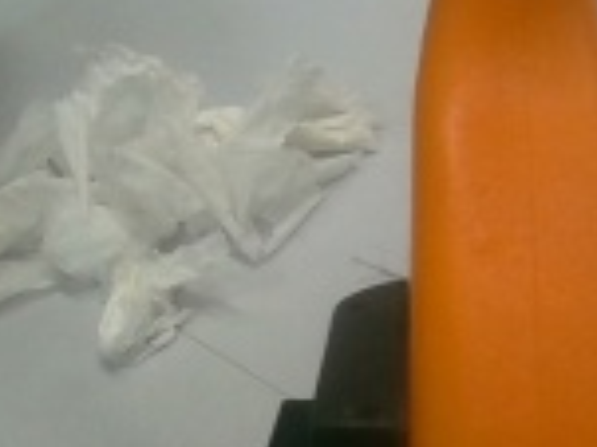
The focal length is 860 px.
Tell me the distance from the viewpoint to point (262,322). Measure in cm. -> 28cm.
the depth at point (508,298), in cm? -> 8cm.
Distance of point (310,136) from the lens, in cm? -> 33cm.
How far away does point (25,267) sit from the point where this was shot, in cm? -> 33cm.
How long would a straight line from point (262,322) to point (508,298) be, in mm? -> 203mm.
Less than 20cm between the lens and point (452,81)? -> Yes.
